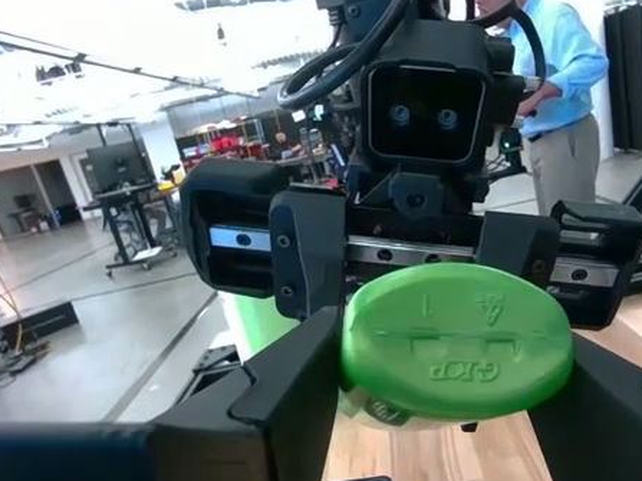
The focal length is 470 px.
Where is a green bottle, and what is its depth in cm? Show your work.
Position in the image: (458, 333)
Edge pixels: (342, 346), (572, 346)
Size in pixels = 572 − 342 = 230 px
Real size ≈ 4.0 cm
Distance from the camera = focal length × real size / size in pixels = 470 × 4.0 / 230 = 8.2 cm
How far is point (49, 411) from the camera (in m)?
2.683
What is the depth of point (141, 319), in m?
3.949
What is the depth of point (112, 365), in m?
3.135
